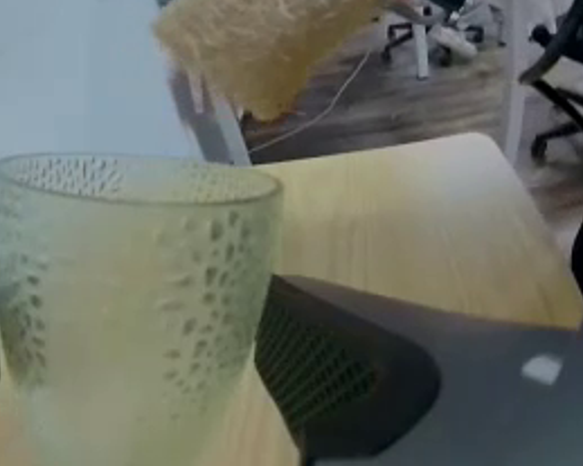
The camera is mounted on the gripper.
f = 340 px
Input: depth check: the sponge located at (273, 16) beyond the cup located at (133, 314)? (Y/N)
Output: Y.
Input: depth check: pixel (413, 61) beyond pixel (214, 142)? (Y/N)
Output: Y.
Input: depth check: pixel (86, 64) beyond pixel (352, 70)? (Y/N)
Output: N.
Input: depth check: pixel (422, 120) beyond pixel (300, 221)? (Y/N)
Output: Y.
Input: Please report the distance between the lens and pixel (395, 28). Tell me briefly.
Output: Its depth is about 2.45 m.
